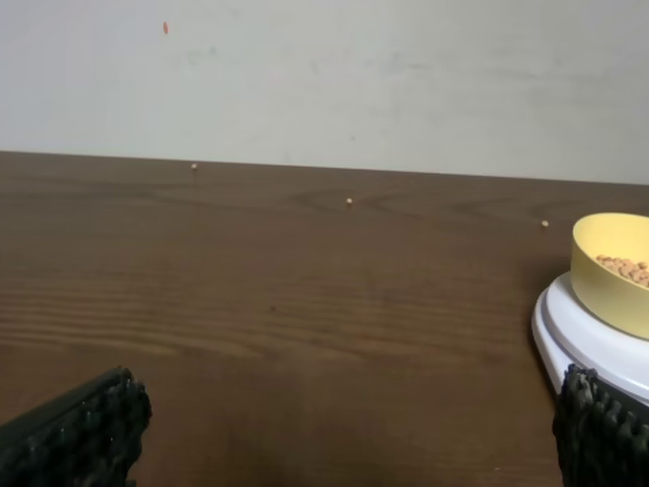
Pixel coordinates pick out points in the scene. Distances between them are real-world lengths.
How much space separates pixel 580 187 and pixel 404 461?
50.6 centimetres

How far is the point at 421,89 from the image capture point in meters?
0.555

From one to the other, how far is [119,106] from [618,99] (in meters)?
0.653

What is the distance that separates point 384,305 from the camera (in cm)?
37.3

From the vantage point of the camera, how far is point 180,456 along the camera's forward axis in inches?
10.15

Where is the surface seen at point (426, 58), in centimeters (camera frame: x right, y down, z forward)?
(12.7, -22.9, 53.5)

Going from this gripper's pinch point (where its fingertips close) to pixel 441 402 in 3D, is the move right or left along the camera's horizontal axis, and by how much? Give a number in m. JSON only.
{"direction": "right", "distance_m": 0.073}

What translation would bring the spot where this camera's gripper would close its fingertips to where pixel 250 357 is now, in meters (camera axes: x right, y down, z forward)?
(-0.059, 0.049, 0.227)

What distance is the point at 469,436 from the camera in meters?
0.269

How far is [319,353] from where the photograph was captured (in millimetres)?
326

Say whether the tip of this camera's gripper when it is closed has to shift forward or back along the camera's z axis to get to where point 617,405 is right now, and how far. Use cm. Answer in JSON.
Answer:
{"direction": "back", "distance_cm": 1.9}

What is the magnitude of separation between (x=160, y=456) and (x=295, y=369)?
0.098 m

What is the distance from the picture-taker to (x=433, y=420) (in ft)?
0.913

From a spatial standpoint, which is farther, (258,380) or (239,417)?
(258,380)

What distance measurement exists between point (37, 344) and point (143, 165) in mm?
327

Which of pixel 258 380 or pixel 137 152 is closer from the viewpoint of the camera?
pixel 258 380

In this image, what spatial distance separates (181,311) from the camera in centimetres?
36.2

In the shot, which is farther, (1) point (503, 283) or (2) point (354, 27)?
(2) point (354, 27)

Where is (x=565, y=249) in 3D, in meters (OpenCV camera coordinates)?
(0.260, 0.007, 0.453)

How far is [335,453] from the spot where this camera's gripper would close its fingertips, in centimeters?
18.7

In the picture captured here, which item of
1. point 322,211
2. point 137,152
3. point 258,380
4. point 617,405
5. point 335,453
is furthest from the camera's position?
point 137,152

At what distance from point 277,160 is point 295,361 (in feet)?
1.183

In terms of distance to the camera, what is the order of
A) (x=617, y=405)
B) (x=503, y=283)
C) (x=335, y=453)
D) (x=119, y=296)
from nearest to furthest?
(x=617, y=405), (x=335, y=453), (x=119, y=296), (x=503, y=283)

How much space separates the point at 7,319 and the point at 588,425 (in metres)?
0.400

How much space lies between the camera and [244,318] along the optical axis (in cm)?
35.7

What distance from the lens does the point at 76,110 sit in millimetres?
591

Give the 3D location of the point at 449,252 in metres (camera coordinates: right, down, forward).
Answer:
(0.129, 0.009, 0.443)
